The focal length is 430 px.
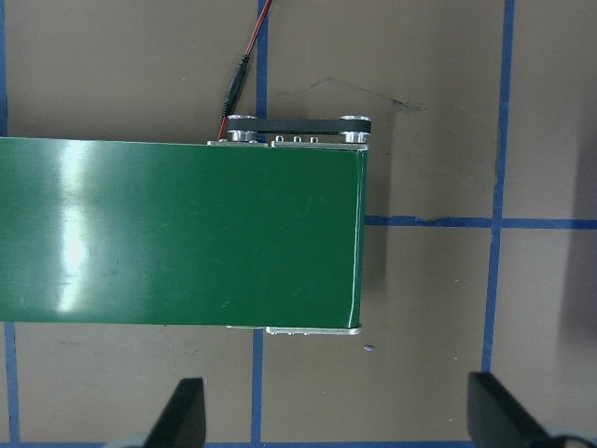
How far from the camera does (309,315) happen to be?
1.185ft

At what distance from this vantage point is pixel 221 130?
410 millimetres

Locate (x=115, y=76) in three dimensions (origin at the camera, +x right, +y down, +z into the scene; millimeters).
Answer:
(-175, -137, 402)

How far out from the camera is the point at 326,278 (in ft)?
1.181

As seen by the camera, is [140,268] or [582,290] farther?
[582,290]

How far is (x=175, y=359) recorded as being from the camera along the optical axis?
1.424 feet

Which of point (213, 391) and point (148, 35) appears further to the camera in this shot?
point (213, 391)

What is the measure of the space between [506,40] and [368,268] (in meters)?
0.259

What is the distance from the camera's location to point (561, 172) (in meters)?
0.434

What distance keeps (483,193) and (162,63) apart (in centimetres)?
33.6

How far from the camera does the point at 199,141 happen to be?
41.2 cm

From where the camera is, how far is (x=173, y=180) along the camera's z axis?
13.68 inches

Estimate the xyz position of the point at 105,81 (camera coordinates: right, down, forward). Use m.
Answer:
(-0.183, -0.132, 0.402)

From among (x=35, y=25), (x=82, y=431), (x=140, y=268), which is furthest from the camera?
(x=82, y=431)

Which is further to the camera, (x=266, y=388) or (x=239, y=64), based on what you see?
(x=266, y=388)

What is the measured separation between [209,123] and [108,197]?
118mm

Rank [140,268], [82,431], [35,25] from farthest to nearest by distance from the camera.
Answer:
[82,431] → [35,25] → [140,268]

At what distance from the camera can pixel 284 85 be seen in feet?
1.349

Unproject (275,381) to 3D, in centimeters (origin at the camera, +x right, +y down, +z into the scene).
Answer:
(-2.7, 16.2, 44.2)

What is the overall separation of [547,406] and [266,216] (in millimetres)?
372

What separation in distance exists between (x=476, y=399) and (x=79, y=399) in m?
0.425

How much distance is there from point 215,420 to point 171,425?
14.34 inches

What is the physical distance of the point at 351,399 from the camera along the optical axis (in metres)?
0.448
